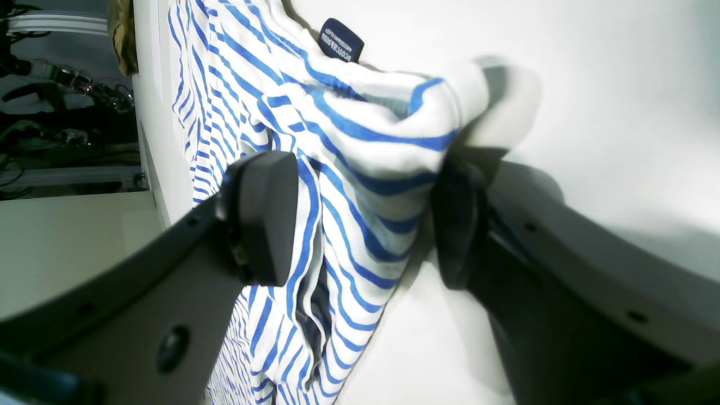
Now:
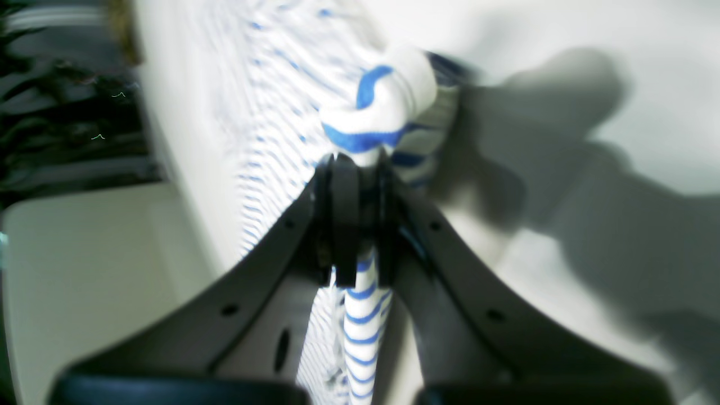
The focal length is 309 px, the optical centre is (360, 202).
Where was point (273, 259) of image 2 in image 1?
on the gripper
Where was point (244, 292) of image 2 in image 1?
on the gripper
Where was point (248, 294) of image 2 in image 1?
on the gripper
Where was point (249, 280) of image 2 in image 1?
on the gripper
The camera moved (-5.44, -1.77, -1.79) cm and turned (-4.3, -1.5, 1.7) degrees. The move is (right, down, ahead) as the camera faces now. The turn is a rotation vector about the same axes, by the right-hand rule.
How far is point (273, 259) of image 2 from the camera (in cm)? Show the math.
In image 1: it moves with the camera, so can't triangulate
Depth: about 7.1 cm
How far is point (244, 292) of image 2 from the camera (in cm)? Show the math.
In image 1: it moves with the camera, so can't triangulate
Depth: about 6.2 cm
